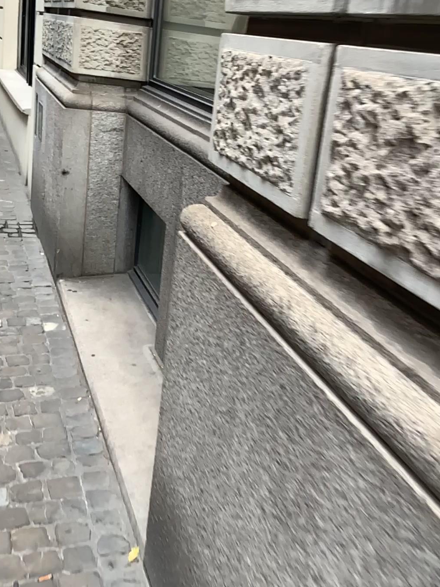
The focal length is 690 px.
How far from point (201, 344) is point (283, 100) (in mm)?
558

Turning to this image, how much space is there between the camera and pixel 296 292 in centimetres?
110

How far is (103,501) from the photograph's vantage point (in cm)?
219

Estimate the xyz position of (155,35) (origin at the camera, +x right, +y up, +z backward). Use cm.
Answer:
(-34, 135, -356)

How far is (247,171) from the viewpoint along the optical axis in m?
1.31

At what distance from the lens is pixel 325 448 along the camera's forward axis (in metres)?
0.95

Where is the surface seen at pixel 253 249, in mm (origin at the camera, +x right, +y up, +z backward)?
(62, 80, -1265)

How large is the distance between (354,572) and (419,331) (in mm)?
311

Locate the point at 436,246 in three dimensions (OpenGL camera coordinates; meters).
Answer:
(0.25, 0.05, -0.78)

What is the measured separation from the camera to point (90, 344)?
3.16 metres

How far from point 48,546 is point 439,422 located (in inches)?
59.3

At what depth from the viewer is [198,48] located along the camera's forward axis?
367cm

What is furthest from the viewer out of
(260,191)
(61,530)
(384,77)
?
(61,530)

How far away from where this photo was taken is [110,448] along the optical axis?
8.03 feet

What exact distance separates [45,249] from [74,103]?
852 mm

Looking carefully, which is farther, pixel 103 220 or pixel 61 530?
pixel 103 220

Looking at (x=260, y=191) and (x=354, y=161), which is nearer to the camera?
(x=354, y=161)

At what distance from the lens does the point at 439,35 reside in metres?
0.81

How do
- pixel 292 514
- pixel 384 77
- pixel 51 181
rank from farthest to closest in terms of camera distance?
1. pixel 51 181
2. pixel 292 514
3. pixel 384 77

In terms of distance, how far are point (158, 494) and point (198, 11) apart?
8.85ft

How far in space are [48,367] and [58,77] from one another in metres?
1.72

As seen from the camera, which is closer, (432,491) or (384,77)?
(432,491)

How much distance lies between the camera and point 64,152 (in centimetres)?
363
